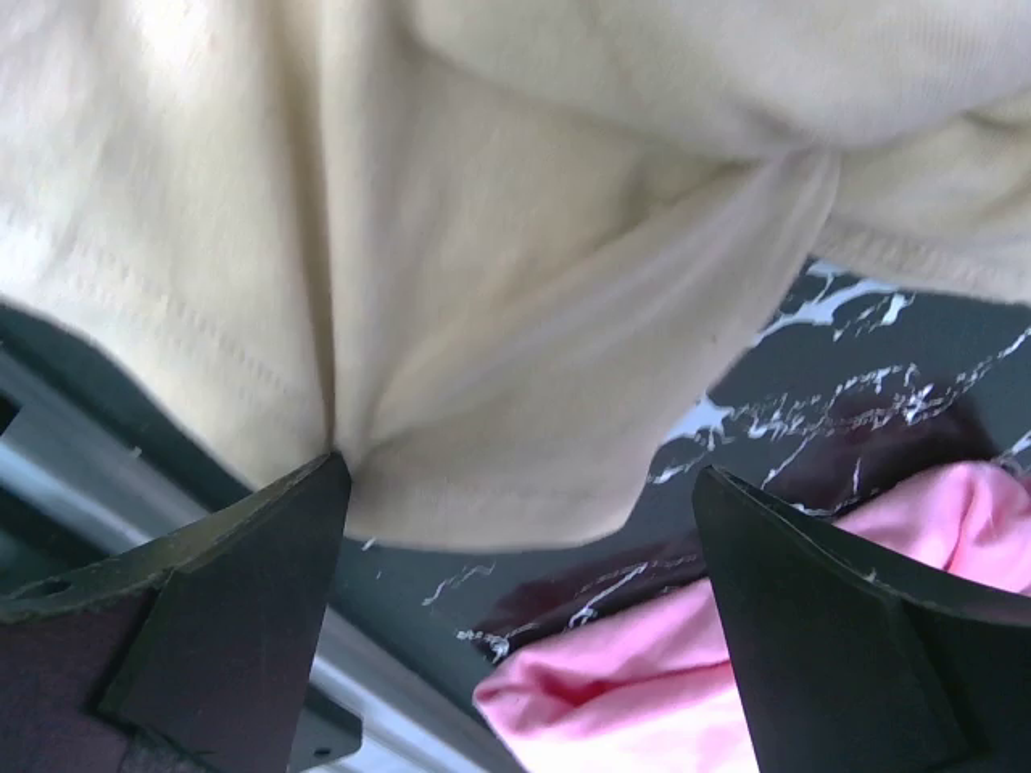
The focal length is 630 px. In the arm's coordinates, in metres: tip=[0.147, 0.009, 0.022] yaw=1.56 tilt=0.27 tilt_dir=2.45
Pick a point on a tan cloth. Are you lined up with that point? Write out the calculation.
Tan cloth: pixel (459, 242)
Spot straight below the gripper: (512, 465)
Gap right in the image ≈ -0.008 m
Gap up in the image ≈ 0.054 m
Image right, in the arm's axes = (cos(yaw), sin(yaw)) = (cos(1.56), sin(1.56)) = (0.011, 1.000)
Image up, in the arm's axes = (-sin(yaw), cos(yaw)) = (-1.000, 0.011)
Move = gap right × image right + gap up × image up = -0.008 × (0.011, 1.000) + 0.054 × (-1.000, 0.011) = (-0.054, -0.007) m
Goal = tip + move = (0.147, 0.009) + (-0.054, -0.007) = (0.093, 0.002) m
Distance to move = √((-0.054)² + (-0.007)²) = 0.054 m
Lined up (within 0.02 m)? 0.054 ≥ 0.02, so no
